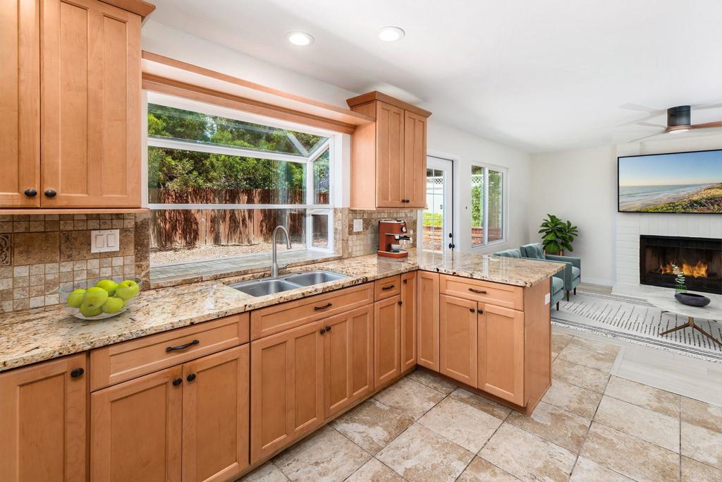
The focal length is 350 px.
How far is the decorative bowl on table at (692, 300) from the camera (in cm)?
362.3
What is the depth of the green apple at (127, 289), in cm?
150.7
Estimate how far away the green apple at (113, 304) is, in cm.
143.6
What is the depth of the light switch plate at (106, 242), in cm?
182.5
